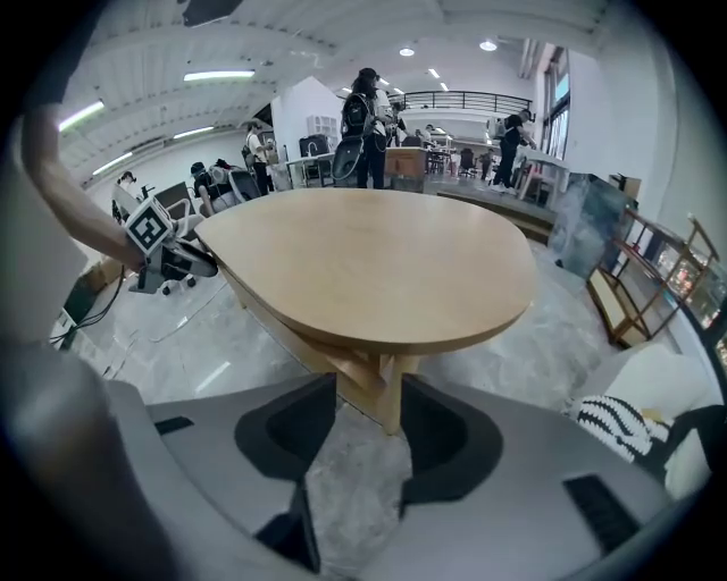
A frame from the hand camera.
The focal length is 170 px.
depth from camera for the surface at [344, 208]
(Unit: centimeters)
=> I'd say 33.4 centimeters.
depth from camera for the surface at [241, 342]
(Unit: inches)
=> Roughly 23.9 inches.
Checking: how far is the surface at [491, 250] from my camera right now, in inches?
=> It's 7.1 inches away.
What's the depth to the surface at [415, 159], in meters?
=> I'd say 1.889 meters.
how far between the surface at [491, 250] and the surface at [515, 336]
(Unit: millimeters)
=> They're about 644 millimeters apart.
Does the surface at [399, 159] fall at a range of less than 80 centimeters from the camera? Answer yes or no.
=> No
